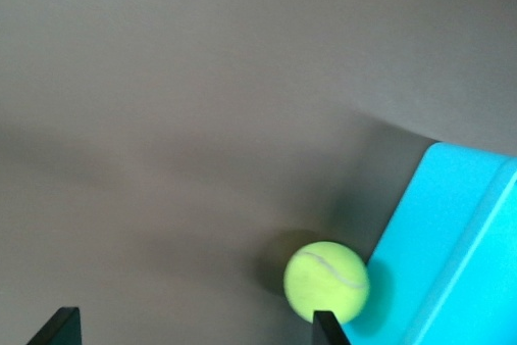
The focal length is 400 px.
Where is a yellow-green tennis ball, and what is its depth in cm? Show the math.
Pixel: (326, 278)
Opposite edges: (283, 282), (368, 282)
Span in the image = 368 - 283 = 85 px
Physical span ~ 6.9 cm
Distance = focal length * physical span / span in the image = 400 * 6.9 / 85 = 32.5 cm
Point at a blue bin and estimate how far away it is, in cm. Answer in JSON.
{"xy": [458, 308], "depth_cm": 38.7}
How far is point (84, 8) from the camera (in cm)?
28.6
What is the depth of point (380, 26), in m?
0.307
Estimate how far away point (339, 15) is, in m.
0.302
